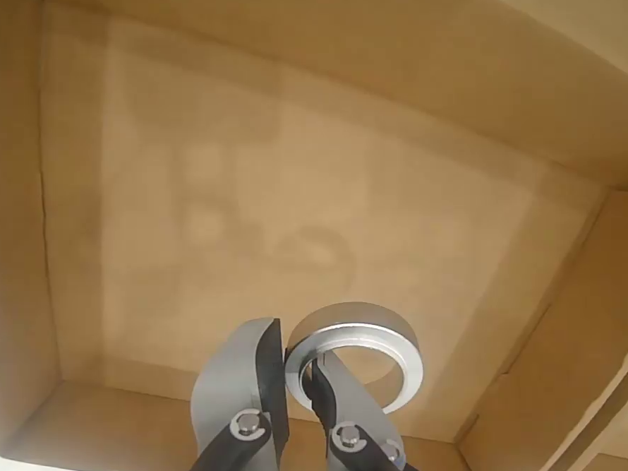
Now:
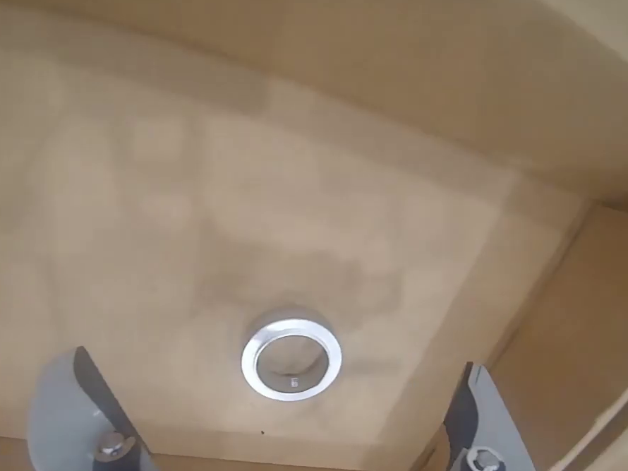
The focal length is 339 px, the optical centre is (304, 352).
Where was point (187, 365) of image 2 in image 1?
hidden
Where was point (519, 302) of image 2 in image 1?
[551, 276]
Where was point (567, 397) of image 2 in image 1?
[598, 347]
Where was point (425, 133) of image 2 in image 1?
[473, 133]
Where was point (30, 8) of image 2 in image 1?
[191, 37]
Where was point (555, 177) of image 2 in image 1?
[576, 168]
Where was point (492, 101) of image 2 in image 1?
[526, 105]
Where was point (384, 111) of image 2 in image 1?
[442, 118]
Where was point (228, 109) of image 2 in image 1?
[327, 115]
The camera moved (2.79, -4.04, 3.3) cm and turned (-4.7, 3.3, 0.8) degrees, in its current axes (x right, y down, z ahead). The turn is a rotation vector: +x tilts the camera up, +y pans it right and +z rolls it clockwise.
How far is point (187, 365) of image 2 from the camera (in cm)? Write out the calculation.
Same point in image 1: hidden, so can't triangulate
Estimated depth ≈ 17.5 cm
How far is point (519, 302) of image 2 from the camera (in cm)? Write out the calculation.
Same point in image 1: (551, 276)
Lens distortion: too large to triangulate
Estimated depth ≈ 17.8 cm
